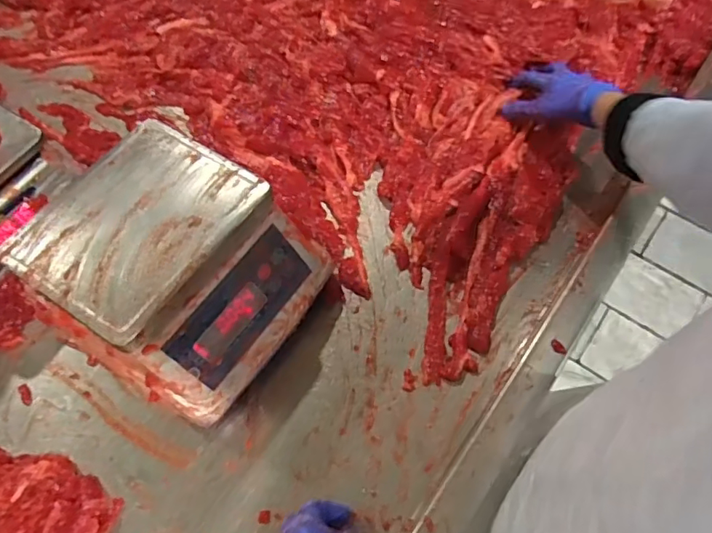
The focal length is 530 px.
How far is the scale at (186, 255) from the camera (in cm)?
54.4
